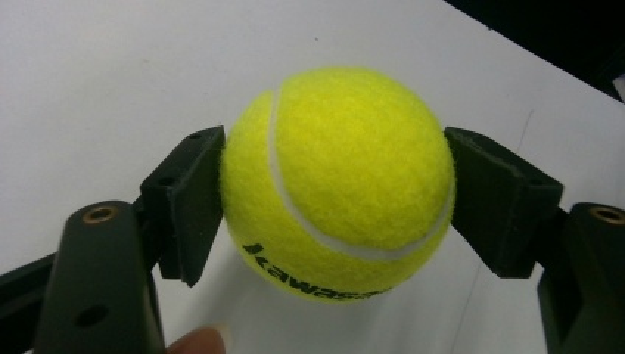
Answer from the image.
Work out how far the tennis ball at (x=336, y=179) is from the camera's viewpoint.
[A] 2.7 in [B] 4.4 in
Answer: A
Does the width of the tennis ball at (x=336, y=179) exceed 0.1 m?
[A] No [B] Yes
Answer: A
